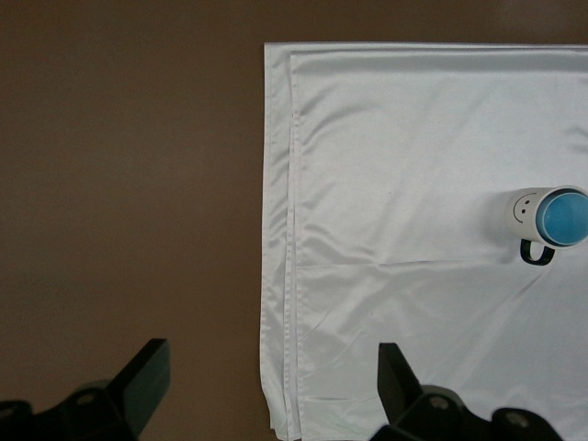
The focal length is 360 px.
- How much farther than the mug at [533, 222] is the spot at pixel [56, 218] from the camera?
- about 10 centimetres
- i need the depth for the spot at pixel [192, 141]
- about 60 centimetres
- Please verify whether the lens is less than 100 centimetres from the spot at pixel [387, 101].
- yep
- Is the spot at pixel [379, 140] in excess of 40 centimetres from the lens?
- yep
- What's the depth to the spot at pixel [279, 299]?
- about 63 centimetres
